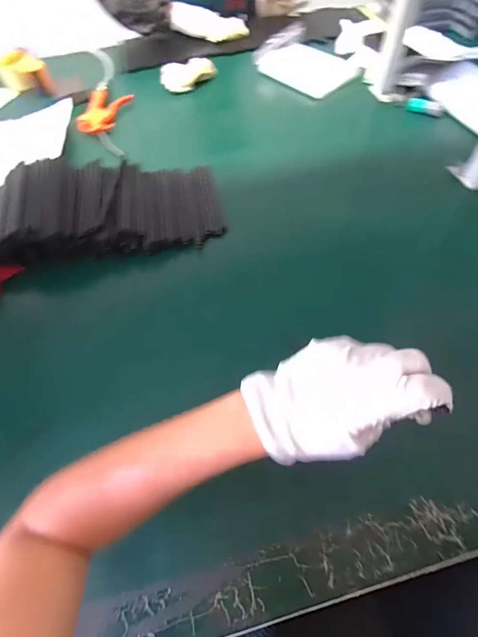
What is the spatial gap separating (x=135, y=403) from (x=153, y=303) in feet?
0.639

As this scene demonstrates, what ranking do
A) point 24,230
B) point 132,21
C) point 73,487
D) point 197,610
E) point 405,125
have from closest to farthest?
point 73,487, point 197,610, point 24,230, point 405,125, point 132,21

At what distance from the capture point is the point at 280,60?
723 mm

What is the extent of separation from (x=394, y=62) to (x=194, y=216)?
50.6 cm

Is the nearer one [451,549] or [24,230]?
[451,549]

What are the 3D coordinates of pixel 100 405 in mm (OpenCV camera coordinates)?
(-238, 149, 575)

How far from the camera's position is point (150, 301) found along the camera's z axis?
2.166ft

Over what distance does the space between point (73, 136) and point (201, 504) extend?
2.261ft

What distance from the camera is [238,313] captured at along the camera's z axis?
78.7 centimetres

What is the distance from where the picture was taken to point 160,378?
66.9 cm

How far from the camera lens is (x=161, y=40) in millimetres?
825

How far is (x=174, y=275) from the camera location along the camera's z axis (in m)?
0.707

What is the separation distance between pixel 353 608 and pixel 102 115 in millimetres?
891

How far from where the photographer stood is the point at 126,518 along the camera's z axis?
0.225 metres

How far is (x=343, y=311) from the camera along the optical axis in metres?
0.767

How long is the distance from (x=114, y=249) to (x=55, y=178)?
14.7 centimetres

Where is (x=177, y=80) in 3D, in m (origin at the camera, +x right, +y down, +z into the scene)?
(-0.131, -0.509, 0.712)

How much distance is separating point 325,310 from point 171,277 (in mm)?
361

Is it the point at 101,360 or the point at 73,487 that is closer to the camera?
the point at 73,487

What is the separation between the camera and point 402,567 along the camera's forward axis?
0.983 ft

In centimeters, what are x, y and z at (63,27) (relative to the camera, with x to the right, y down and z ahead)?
(-96.8, -160.8, 183.0)

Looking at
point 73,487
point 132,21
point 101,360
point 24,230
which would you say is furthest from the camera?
point 132,21

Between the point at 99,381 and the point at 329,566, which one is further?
the point at 99,381
